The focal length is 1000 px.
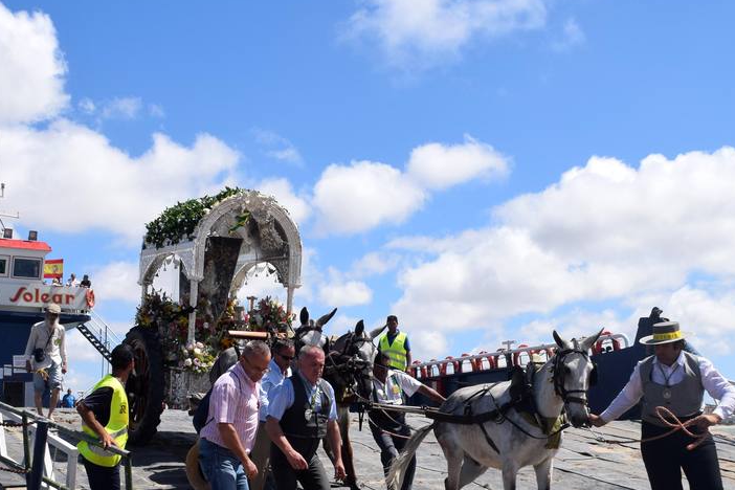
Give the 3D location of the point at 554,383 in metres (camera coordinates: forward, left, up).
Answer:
(8.87, -1.67, -1.24)

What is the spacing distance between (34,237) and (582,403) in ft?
70.1

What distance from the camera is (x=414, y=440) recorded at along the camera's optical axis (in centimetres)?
1045

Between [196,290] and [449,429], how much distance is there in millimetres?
9913

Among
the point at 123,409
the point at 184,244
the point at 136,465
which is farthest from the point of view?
the point at 184,244

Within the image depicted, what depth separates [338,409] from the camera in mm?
11024

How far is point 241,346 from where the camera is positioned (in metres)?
7.57

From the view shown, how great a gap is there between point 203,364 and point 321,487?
20.3 feet

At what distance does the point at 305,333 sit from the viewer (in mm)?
9538

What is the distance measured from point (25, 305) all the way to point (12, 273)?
1040 millimetres

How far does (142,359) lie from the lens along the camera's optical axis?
39.7 feet

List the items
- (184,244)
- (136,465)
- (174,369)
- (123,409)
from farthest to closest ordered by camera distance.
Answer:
(184,244) > (174,369) > (136,465) > (123,409)

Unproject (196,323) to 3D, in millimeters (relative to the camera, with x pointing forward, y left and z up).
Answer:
(15932, 2752, -1262)

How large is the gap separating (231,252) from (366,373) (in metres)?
9.14

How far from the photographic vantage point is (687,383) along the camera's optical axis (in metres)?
8.41

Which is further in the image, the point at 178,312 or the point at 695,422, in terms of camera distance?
the point at 178,312

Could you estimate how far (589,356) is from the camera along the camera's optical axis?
885cm

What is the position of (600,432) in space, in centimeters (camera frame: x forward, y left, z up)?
(1852, -435, -352)

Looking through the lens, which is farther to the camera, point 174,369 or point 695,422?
point 174,369

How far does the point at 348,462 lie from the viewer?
11.0 m

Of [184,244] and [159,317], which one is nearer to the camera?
[159,317]

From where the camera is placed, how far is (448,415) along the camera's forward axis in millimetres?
9842

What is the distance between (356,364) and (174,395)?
10.2 meters
